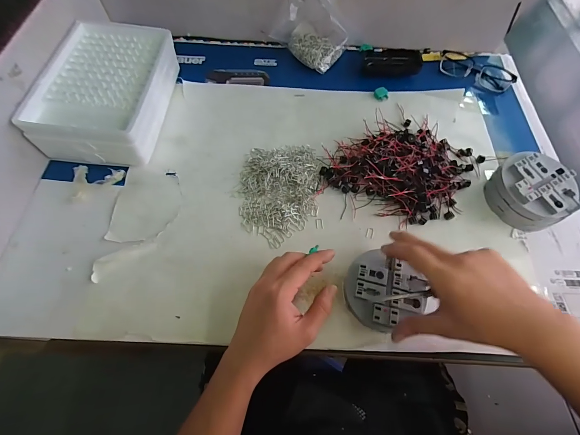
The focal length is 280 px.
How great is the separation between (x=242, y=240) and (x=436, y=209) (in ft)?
0.947

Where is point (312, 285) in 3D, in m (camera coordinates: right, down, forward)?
(0.031, 0.092, 0.383)

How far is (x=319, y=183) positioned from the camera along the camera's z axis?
442 millimetres

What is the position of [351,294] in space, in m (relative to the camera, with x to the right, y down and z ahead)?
(0.078, 0.098, 0.360)

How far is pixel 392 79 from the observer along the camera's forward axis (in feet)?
1.809

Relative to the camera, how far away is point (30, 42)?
41.4 cm

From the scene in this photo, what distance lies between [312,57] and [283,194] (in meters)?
0.298

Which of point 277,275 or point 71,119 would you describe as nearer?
point 277,275

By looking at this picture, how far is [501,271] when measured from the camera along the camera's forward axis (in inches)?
10.78

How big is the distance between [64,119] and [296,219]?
355 millimetres

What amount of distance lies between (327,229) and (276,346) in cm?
17.9

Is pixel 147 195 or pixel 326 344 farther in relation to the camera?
pixel 147 195

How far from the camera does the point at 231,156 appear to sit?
0.468 m

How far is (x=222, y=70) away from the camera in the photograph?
1.832 feet

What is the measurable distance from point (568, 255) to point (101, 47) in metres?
0.792

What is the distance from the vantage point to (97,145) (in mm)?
408

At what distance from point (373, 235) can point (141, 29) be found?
0.524 metres

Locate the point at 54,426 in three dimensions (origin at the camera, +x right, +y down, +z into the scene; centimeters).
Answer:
(-72.2, 64.3, 86.6)

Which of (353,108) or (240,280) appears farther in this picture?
(353,108)

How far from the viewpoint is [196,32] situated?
1.944 ft

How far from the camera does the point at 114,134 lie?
395 millimetres

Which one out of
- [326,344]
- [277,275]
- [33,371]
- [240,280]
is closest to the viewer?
[277,275]

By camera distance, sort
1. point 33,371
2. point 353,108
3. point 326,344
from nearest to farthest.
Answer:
point 326,344 < point 353,108 < point 33,371
